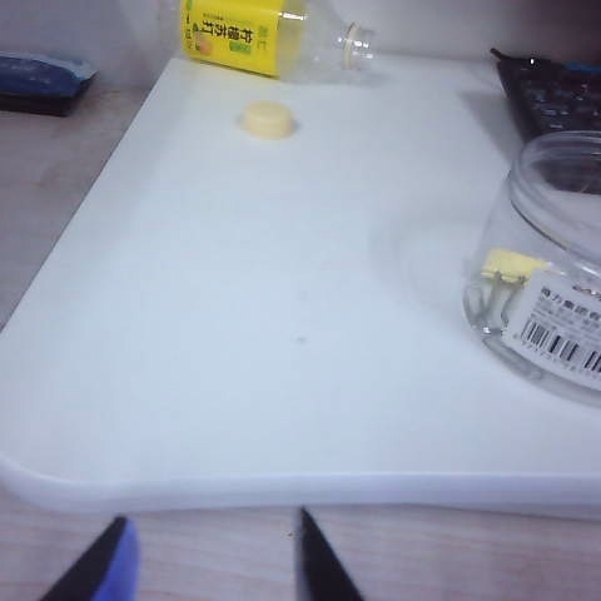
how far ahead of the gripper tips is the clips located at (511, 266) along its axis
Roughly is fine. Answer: 127 millimetres
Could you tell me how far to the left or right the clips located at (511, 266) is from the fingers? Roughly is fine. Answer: Right 97 millimetres
